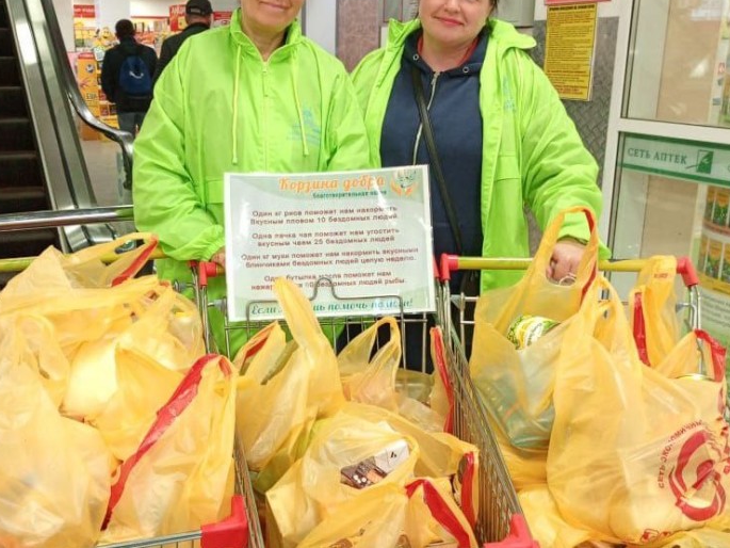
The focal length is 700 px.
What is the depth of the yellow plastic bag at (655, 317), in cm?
145.3
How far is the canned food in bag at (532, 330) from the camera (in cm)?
136.4
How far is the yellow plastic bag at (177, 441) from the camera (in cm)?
109.0
